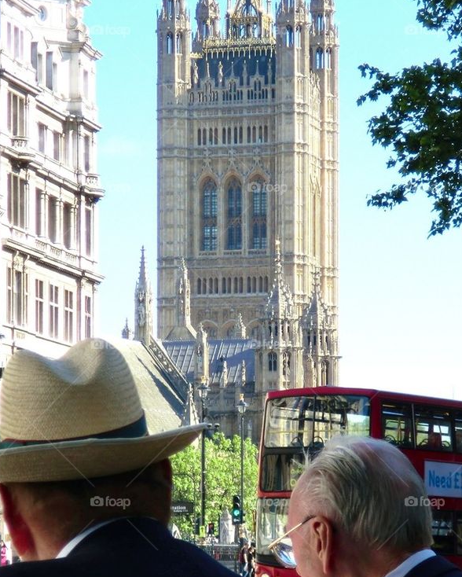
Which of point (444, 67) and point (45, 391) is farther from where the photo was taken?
point (444, 67)

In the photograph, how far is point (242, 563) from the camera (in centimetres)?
5984

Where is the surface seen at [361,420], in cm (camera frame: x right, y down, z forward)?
(228, 231, 3044)

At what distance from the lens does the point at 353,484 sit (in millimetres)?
4257

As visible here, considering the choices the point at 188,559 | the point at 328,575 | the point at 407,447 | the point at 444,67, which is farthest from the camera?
the point at 407,447

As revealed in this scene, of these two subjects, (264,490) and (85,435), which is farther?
(264,490)

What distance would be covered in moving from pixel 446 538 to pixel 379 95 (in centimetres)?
884

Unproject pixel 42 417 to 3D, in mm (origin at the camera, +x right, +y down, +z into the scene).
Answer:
(-364, 248, 3375)

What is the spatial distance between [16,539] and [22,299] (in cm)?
6137

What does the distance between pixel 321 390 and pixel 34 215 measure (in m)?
35.7

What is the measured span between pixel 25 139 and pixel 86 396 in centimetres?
6017

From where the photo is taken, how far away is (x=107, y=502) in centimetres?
326

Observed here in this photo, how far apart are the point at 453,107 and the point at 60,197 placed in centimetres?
4404

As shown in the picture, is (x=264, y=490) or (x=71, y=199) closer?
(x=264, y=490)

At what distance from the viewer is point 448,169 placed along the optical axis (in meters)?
25.0

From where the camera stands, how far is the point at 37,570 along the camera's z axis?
9.72 feet

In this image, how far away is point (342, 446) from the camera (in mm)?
4307

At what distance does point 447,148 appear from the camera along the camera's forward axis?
81.1ft

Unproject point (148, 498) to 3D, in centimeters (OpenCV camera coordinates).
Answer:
(-16, 40, 331)

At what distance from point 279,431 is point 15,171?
3333cm

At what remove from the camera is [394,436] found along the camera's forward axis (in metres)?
30.1

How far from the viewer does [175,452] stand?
360cm

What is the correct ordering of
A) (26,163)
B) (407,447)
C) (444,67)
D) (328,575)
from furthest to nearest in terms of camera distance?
(26,163)
(407,447)
(444,67)
(328,575)
